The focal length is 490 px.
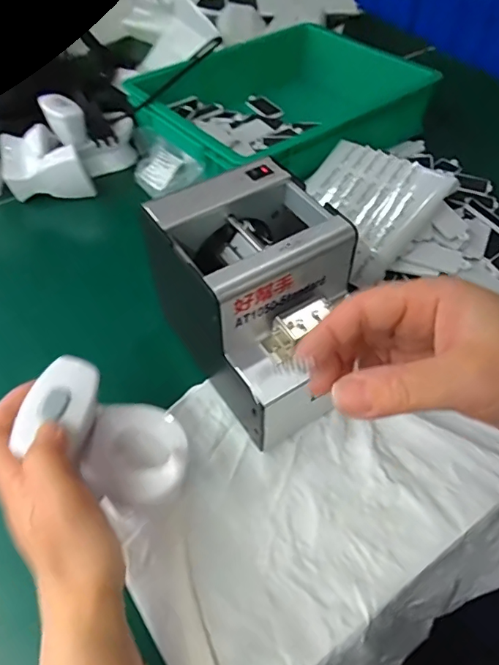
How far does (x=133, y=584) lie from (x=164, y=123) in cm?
48.4

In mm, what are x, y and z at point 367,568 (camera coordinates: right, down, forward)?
(86, 172, 354)

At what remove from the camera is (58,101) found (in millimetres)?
583

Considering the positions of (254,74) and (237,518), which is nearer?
(237,518)

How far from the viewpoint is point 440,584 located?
0.412m

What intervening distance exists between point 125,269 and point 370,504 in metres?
0.457

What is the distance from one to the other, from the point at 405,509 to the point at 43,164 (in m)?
0.534

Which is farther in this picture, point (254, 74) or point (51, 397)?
point (254, 74)

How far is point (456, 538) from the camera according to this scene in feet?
1.198

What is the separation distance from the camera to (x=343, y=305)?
0.237 metres

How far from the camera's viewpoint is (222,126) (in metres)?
0.660

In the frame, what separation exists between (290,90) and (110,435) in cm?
62.0

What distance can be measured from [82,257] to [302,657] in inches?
21.30

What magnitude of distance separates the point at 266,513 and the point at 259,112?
566 millimetres

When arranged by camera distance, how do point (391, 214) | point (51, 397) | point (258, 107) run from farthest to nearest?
point (258, 107)
point (391, 214)
point (51, 397)

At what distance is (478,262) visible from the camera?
1.691 ft

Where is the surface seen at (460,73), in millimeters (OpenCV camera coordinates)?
(323, -397, 745)

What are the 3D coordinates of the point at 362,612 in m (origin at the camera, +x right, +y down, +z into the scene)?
(0.079, 0.194, 0.338)

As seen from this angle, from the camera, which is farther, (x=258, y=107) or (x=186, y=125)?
(x=258, y=107)

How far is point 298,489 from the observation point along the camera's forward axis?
392 mm

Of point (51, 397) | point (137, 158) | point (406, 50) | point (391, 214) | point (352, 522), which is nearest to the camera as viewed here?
point (51, 397)

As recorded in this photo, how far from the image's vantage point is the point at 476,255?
0.518 metres

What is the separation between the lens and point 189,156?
22.53 inches
